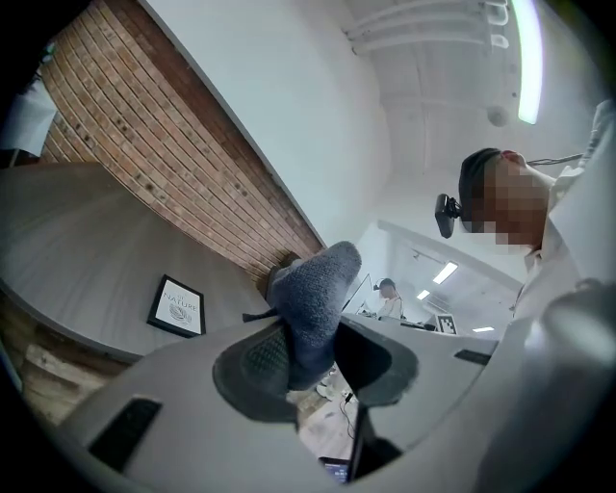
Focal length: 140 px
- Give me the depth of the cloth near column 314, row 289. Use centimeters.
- The distance from the camera to the cloth near column 314, row 289 is 9.0cm.
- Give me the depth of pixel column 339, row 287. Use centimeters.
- The distance from the camera to pixel column 339, row 287 is 9.5cm.
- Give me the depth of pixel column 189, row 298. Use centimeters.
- The distance from the camera to pixel column 189, row 298 is 36.1cm.
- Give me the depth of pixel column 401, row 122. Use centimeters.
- The distance from the camera to pixel column 401, row 122 is 128.7cm.
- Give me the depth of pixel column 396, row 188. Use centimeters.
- The distance from the camera to pixel column 396, row 188 is 180.5cm.
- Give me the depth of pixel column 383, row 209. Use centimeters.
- The distance from the camera to pixel column 383, row 209 is 174.1cm.
